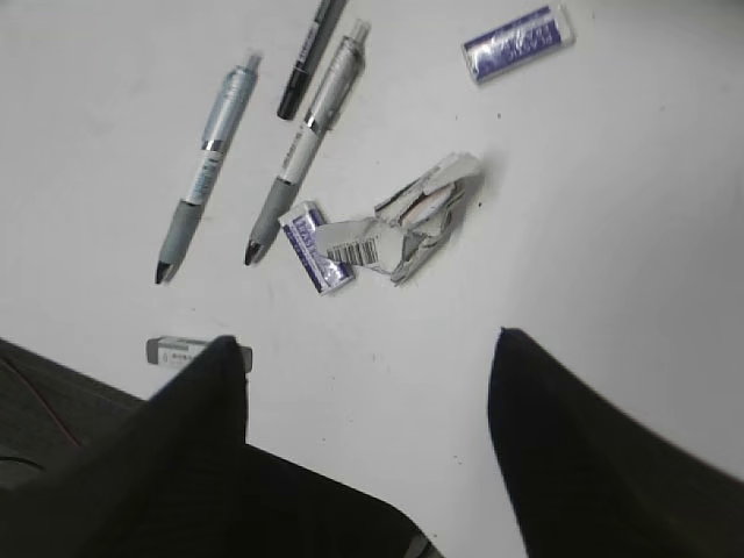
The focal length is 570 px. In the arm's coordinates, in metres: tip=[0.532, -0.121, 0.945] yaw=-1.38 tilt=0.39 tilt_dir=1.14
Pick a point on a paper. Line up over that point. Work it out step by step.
Paper: at (423, 215)
Spot straight below the gripper: (473, 241)
Error right in the picture ~ -0.024 m
Error up in the picture ~ 0.014 m
Picture right, in the arm's axes = (cos(yaw), sin(yaw)) = (cos(-1.38), sin(-1.38)) = (0.190, -0.982)
Picture up, in the arm's axes = (-sin(yaw), cos(yaw)) = (0.982, 0.190)
Move = error right * picture right + error up * picture up = -0.024 * (0.190, -0.982) + 0.014 * (0.982, 0.190) = (0.009, 0.026) m
New position = tip + move = (0.532, -0.121) + (0.009, 0.026) = (0.541, -0.095) m
Distance to move = sqrt(0.009**2 + 0.026**2) = 0.028 m
Lined up already (within 0.02 m)? 0.028 >= 0.02, so no
